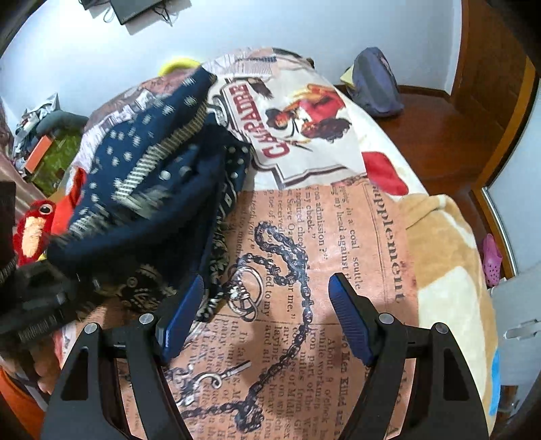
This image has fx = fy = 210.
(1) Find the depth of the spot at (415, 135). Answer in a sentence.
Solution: I'd estimate 35.0 inches.
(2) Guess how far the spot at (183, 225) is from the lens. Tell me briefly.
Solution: Depth: 7.1 inches.
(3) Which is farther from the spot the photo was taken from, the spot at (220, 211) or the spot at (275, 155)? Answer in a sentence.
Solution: The spot at (275, 155) is further away.
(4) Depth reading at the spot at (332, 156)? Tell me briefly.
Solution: About 12.1 inches.
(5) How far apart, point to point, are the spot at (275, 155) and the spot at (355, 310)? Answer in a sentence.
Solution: I get 9.4 inches.
